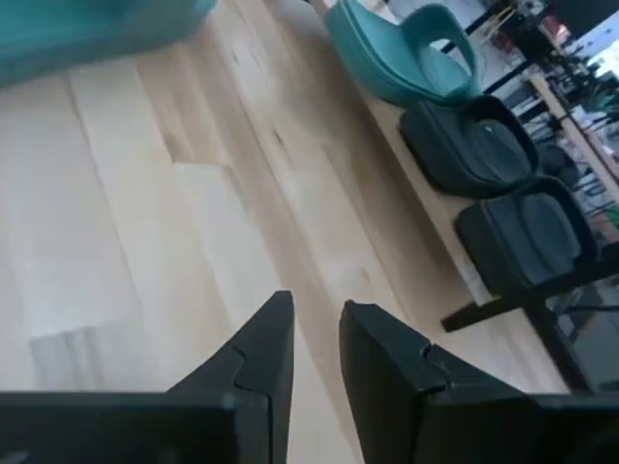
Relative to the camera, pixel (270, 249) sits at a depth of 248 mm.
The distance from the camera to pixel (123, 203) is 190 mm.
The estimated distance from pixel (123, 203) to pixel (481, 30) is 3671 mm.
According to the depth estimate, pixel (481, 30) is 3246 mm from the camera.
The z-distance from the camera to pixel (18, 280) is 143 mm.
